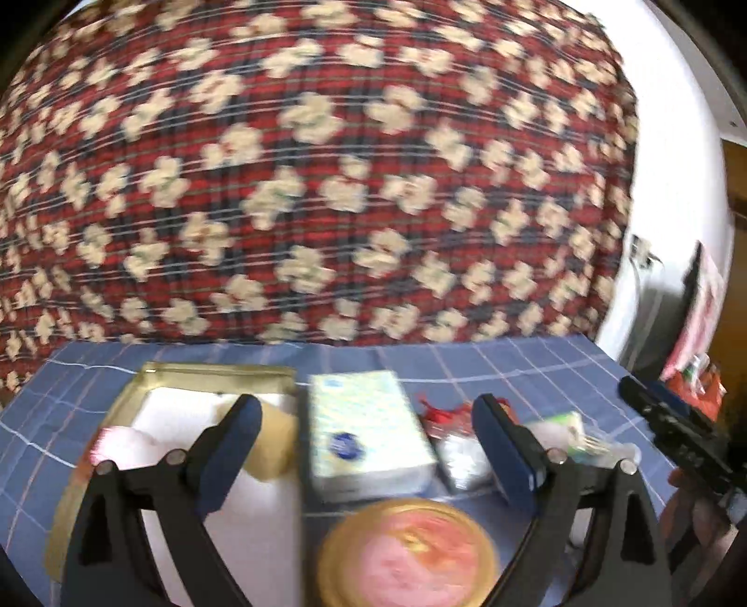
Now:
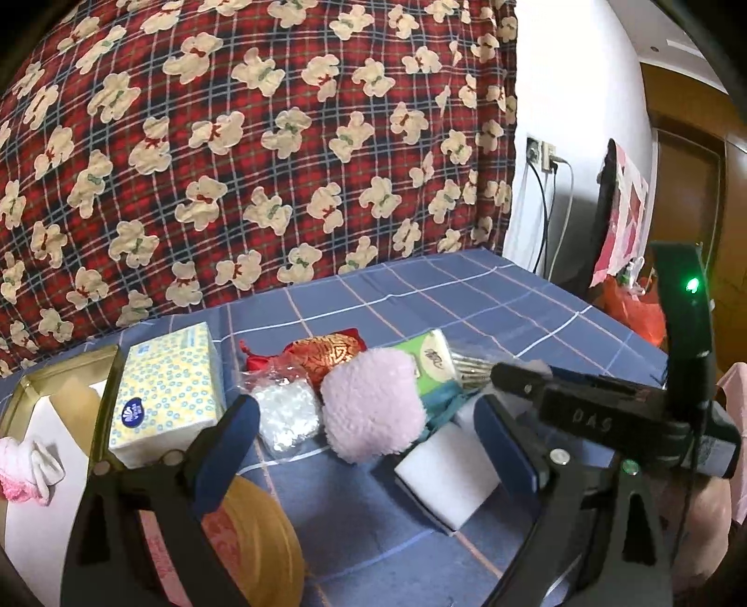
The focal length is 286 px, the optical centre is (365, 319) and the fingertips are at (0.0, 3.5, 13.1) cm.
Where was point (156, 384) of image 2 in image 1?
[367, 424]
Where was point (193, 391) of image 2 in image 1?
[412, 438]
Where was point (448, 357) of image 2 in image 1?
[581, 433]
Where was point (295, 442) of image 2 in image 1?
[474, 484]
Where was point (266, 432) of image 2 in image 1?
[452, 474]
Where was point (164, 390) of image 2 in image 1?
[379, 431]
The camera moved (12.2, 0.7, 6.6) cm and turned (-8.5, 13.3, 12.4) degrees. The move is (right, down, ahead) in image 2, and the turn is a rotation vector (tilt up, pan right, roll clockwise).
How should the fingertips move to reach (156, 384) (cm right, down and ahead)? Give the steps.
In image 1: (367, 424)
Lens distortion: too large to triangulate
Estimated depth ~ 17.0 cm
Right of the camera ~ -15.8 cm
Down from the camera ~ 4.9 cm
From the fingertips = (right, down, depth) - fingertips = (-15.8, 4.9, 17.0) - (0.0, 3.5, 13.1) = (-15.8, 1.4, 3.9) cm
Between the fingers? no
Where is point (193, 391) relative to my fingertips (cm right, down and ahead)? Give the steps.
In image 1: (412, 438)
Lens distortion: too large to triangulate
Estimated depth ~ 17.0 cm
Right of the camera ~ -12.0 cm
Down from the camera ~ 5.1 cm
From the fingertips = (right, down, depth) - fingertips = (-12.0, 5.1, 17.0) - (0.0, 3.5, 13.1) = (-12.0, 1.6, 3.9) cm
Between the fingers? no
